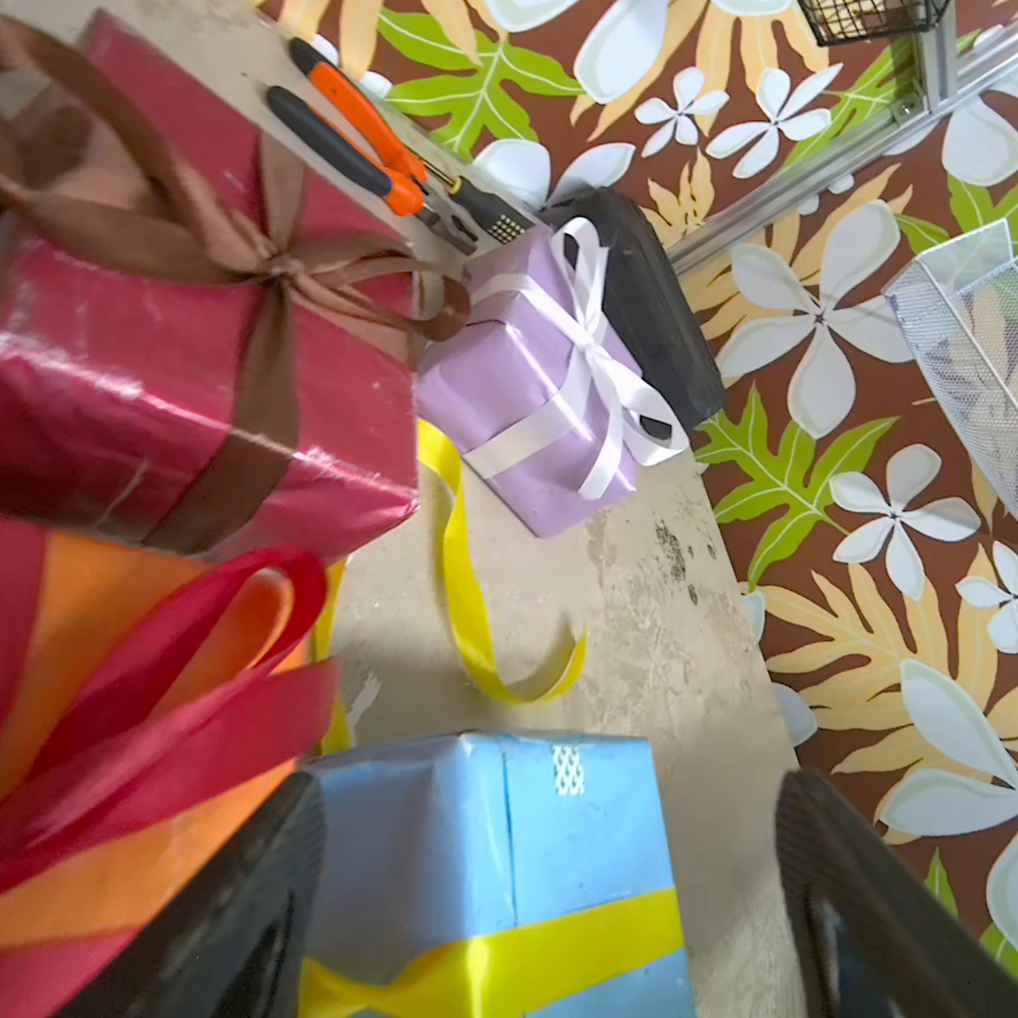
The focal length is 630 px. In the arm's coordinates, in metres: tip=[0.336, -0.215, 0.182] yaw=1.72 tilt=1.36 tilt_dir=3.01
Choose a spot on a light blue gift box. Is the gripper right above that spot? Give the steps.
Light blue gift box: at (487, 832)
Where the gripper would land: (74, 929)
Error right in the picture ≈ 0.077 m
Error up in the picture ≈ 0.025 m
Picture right, in the arm's axes = (cos(yaw), sin(yaw)) = (cos(1.72), sin(1.72)) = (-0.149, 0.989)
Picture up, in the arm's axes = (-sin(yaw), cos(yaw)) = (-0.989, -0.149)
Move = error right × picture right + error up × picture up = 0.077 × (-0.149, 0.989) + 0.025 × (-0.989, -0.149) = (-0.036, 0.072) m
Goal = tip + move = (0.336, -0.215) + (-0.036, 0.072) = (0.300, -0.143) m
Length of the move = √((-0.036)² + 0.072²) = 0.080 m
Lined up (within 0.02 m)? 0.080 ≥ 0.02, so no
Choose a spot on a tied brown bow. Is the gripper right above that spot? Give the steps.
Tied brown bow: at (81, 163)
Where the gripper would land: (74, 929)
Error right in the picture ≈ -0.103 m
Error up in the picture ≈ 0.136 m
Picture right, in the arm's axes = (cos(yaw), sin(yaw)) = (cos(1.72), sin(1.72)) = (-0.149, 0.989)
Picture up, in the arm's axes = (-sin(yaw), cos(yaw)) = (-0.989, -0.149)
Move = error right × picture right + error up × picture up = -0.103 × (-0.149, 0.989) + 0.136 × (-0.989, -0.149) = (-0.119, -0.122) m
Goal = tip + move = (0.336, -0.215) + (-0.119, -0.122) = (0.217, -0.337) m
Length of the move = √((-0.119)² + (-0.122)²) = 0.170 m
Lined up (within 0.02 m)? 0.170 ≥ 0.02, so no
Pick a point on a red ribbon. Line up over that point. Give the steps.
Red ribbon: at (118, 773)
Where the gripper would land: (74, 929)
Error right in the picture ≈ -0.037 m (measured parallel to the ground, though from here the point appears right of the landing spot)
Error up in the picture ≈ 0.009 m
Picture right, in the arm's axes = (cos(yaw), sin(yaw)) = (cos(1.72), sin(1.72)) = (-0.149, 0.989)
Picture up, in the arm's axes = (-sin(yaw), cos(yaw)) = (-0.989, -0.149)
Move = error right × picture right + error up × picture up = -0.037 × (-0.149, 0.989) + 0.009 × (-0.989, -0.149) = (-0.003, -0.038) m
Goal = tip + move = (0.336, -0.215) + (-0.003, -0.038) = (0.333, -0.253) m
Length of the move = √((-0.003)² + (-0.038)²) = 0.038 m
Lined up before moving (within 0.02 m)? 0.038 ≥ 0.02, so no
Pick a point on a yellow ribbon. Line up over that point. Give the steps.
Yellow ribbon: at (512, 973)
Where the gripper would land: (74, 929)
Error right in the picture ≈ 0.092 m
Error up in the picture ≈ -0.007 m
Picture right, in the arm's axes = (cos(yaw), sin(yaw)) = (cos(1.72), sin(1.72)) = (-0.149, 0.989)
Picture up, in the arm's axes = (-sin(yaw), cos(yaw)) = (-0.989, -0.149)
Move = error right × picture right + error up × picture up = 0.092 × (-0.149, 0.989) + (-0.007) × (-0.989, -0.149) = (-0.007, 0.092) m
Goal = tip + move = (0.336, -0.215) + (-0.007, 0.092) = (0.329, -0.123) m
Length of the move = √((-0.007)² + 0.092²) = 0.092 m
Lined up before moving (within 0.02 m)? 0.092 ≥ 0.02, so no
